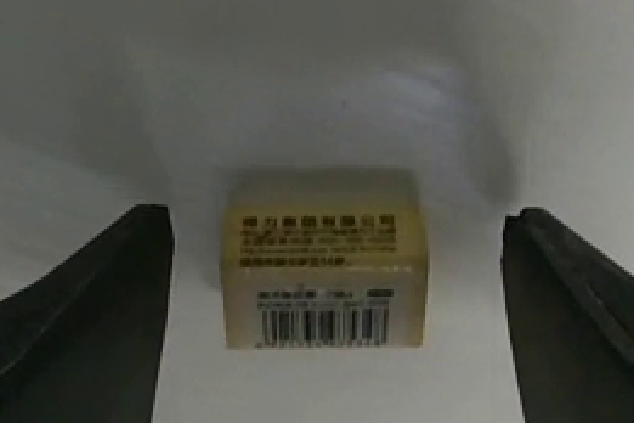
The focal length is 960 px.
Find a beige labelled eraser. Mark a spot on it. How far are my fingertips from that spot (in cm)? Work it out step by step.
Where the fingertips would meet: at (335, 221), depth ≈ 14.9 cm
Beige labelled eraser: at (321, 246), depth ≈ 14.5 cm
Ahead = object depth − fingertip depth = 14.5 − 14.9 = -0.4 cm
Right of the fingertips ≈ -0.2 cm
Down from the fingertips ≈ 0.3 cm
Distance = √(ahead² + right² + down²) = √((-0.4)² + (-0.2)² + 0.3²) = 0.5 cm
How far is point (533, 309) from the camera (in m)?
0.126
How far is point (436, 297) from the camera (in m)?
0.169
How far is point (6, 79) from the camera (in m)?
0.141
